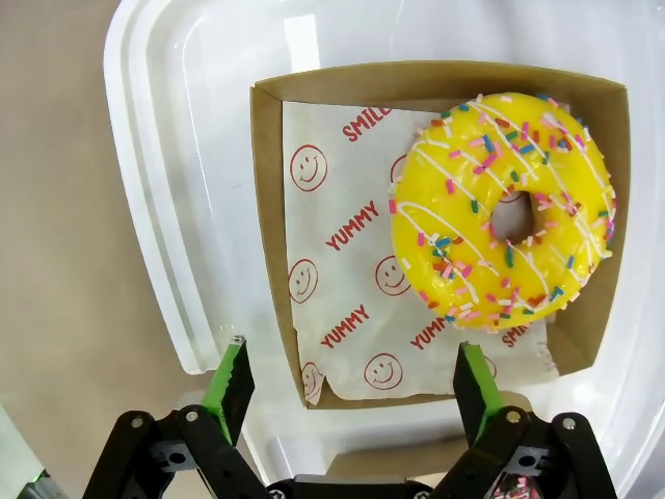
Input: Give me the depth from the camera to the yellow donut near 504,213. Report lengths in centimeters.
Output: Roughly 14.4 centimeters.
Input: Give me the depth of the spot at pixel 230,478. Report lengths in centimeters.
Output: Roughly 7.4 centimeters.
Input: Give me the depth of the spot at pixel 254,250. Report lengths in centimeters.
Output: Roughly 16.1 centimeters.
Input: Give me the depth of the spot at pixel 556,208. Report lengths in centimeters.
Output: Roughly 12.2 centimeters.
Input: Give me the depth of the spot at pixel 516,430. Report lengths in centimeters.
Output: Roughly 8.4 centimeters.
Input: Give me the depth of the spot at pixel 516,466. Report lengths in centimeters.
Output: Roughly 8.4 centimeters.
